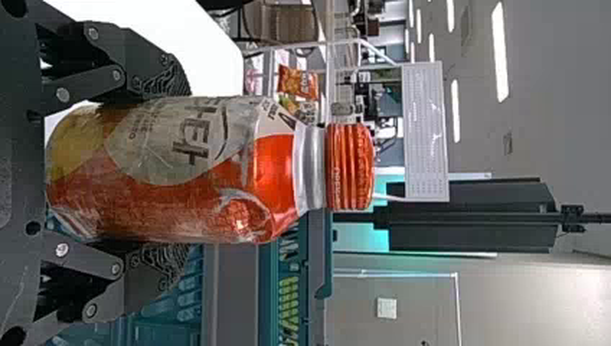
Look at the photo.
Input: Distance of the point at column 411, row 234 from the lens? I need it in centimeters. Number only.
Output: 147.6
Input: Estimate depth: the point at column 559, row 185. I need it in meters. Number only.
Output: 2.796
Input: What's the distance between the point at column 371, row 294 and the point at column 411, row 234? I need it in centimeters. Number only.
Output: 86.7
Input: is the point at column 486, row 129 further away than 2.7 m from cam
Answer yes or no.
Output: yes
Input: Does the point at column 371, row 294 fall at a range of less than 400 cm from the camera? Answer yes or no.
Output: yes
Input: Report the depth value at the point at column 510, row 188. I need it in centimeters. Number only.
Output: 144.2
